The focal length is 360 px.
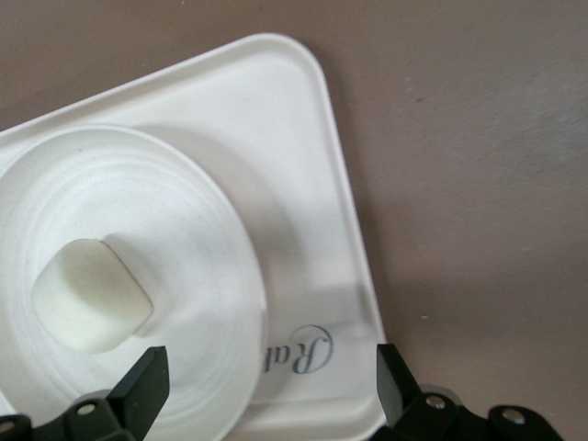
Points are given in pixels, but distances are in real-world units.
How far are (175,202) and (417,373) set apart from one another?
16.5 centimetres

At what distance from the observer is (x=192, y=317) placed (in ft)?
0.698

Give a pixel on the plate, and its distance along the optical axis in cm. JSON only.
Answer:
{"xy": [203, 276], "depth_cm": 20.9}

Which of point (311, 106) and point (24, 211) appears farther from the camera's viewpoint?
point (24, 211)

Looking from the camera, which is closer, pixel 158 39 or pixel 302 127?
pixel 302 127

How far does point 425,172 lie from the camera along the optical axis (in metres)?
0.180

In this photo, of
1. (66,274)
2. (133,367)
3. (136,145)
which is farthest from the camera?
(136,145)

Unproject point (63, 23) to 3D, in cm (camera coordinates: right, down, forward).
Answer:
(-14.9, -12.7, 22.6)

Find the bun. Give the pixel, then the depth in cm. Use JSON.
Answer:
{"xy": [90, 294], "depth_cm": 18.3}

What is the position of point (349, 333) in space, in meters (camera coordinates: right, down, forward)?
(0.029, 0.061, 0.193)

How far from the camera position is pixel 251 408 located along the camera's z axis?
211 mm

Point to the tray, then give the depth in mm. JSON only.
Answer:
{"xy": [312, 231], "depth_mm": 193}

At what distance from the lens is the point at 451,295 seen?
18.1 cm

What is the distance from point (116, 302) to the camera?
19.2 centimetres

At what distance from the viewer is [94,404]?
0.346 feet

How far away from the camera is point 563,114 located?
0.536 feet

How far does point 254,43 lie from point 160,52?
6.4cm

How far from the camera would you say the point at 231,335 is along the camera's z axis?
20.7cm

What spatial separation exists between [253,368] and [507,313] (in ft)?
0.446

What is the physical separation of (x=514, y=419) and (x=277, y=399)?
0.142 meters
